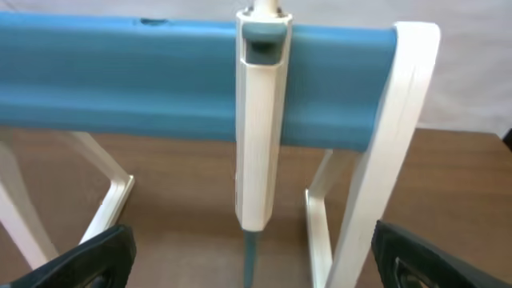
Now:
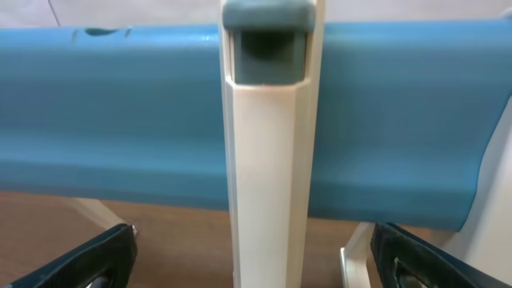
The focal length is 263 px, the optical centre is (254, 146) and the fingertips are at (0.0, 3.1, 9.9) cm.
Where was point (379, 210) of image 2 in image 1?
[321, 139]
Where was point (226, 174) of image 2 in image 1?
[235, 116]
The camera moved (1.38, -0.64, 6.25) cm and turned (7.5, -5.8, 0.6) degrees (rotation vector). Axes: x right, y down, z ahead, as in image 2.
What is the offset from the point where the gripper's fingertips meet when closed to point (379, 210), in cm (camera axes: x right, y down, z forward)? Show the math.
Same point in image 1: (321, 139)
Lens distortion: small
With the camera's turn undone = (321, 139) rotated by (-7.5, 5.8, -0.6) degrees = (351, 173)
Disparity in y = 173 - 210 = -37 px
Pixels from centre = 173 - 146 = 27 px
Depth = (focal length * move down - pixels from centre * move ahead) / disparity = (263 * (-0.64) - 27 * 6.25) / (-37) = (-168.32 - 168.75) / (-37) = -337.07 / (-37) = 9.1 cm
Right of the camera = (x - centre x) * depth / focal length = (379 - 254) * 9.1 / 263 = 4.3 cm
Down from the camera = (y - centre y) * depth / focal length = (210 - 146) * 9.1 / 263 = 2.2 cm
Offset = (right, down, depth) - fingertips = (4.3, 2.2, 9.1) - (0.0, 3.1, 9.9) = (4.3, -0.9, -0.8) cm
Would closing now pinch that exact spot? maybe
